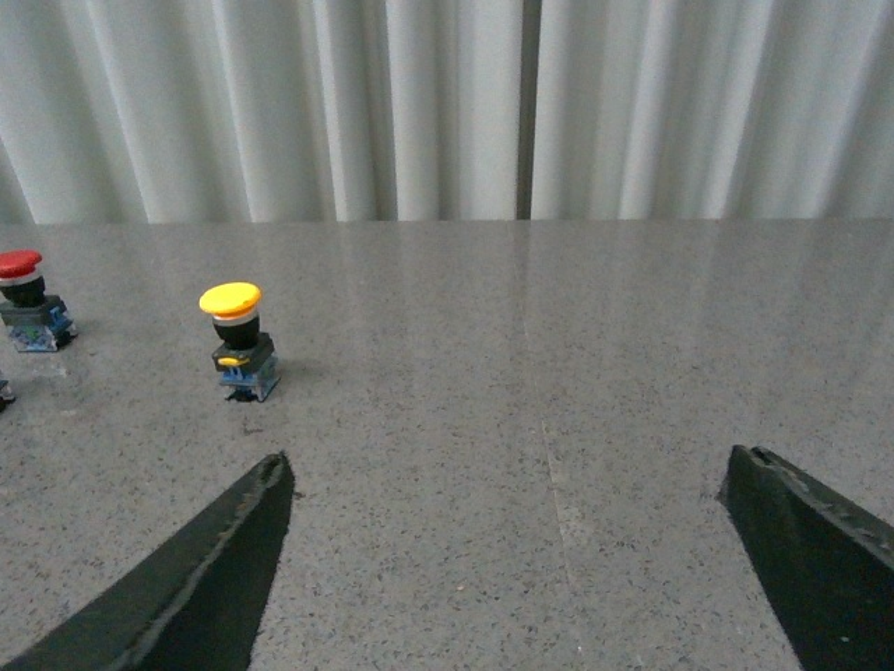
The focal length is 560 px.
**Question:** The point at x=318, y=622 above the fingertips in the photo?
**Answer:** No.

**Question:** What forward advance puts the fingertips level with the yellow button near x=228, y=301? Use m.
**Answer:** Something like 0.244 metres.

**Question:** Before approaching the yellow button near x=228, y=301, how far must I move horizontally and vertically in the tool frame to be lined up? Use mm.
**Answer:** Shift 149 millimetres to the left and 86 millimetres down.

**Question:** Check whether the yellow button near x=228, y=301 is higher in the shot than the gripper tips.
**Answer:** Yes.

